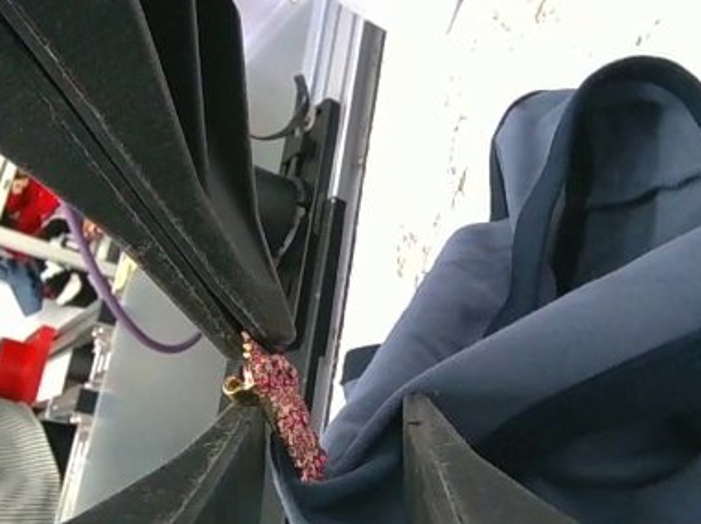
[INFO] the cloth seen at x=676, y=352 lateral side relative to the gripper: Right
[INFO] the cloth seen at x=676, y=352 forward distance from tips along the gripper's axis: 6 mm
